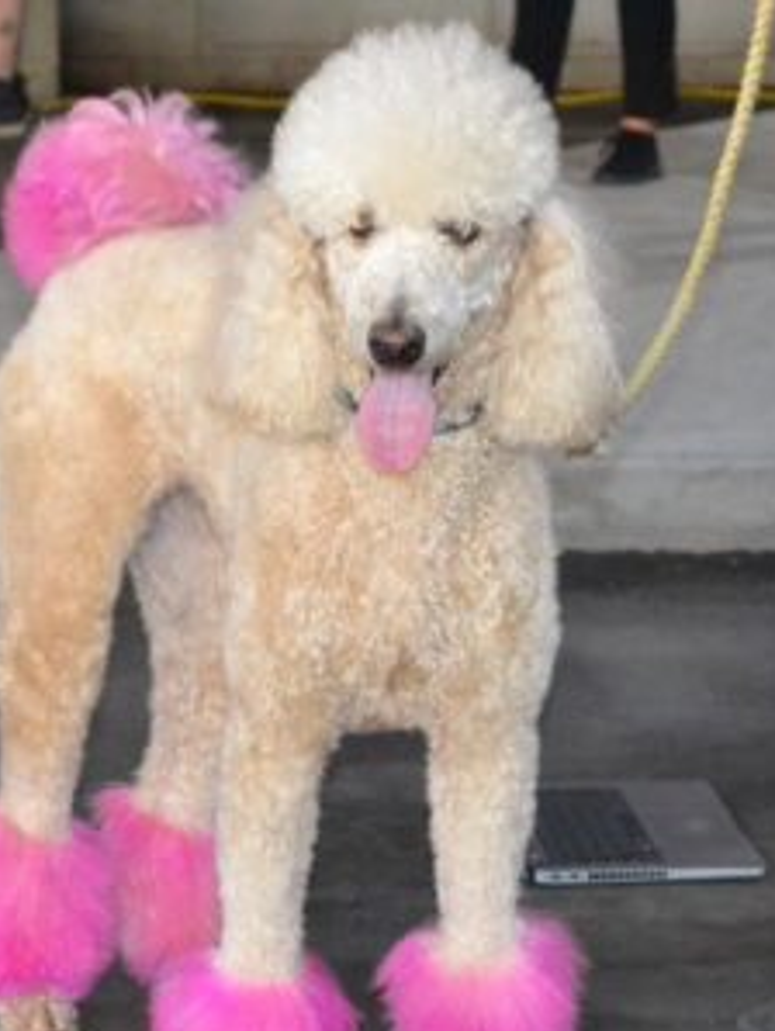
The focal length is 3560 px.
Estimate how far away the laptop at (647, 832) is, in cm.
538.5
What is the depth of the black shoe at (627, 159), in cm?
999.2
